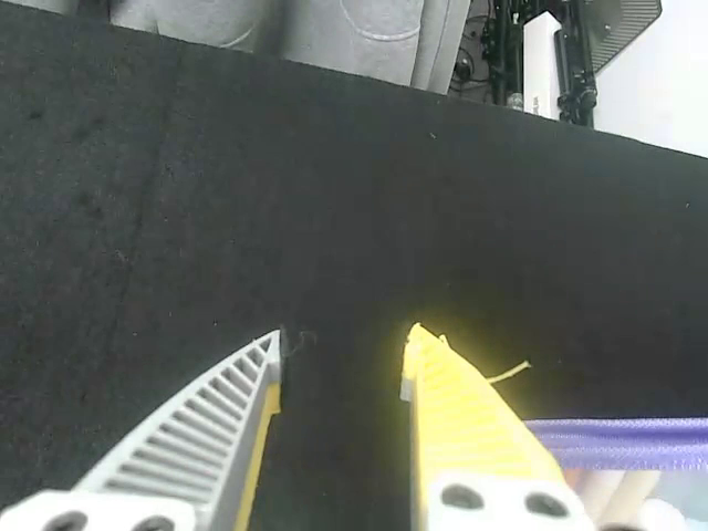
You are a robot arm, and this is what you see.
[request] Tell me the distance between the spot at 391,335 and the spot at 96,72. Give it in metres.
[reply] 0.291
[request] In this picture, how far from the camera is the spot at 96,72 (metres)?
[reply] 0.376
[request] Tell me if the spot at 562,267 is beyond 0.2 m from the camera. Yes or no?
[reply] yes
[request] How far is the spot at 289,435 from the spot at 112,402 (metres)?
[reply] 0.111
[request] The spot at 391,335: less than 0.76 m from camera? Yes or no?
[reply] yes
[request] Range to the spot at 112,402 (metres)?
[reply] 0.311
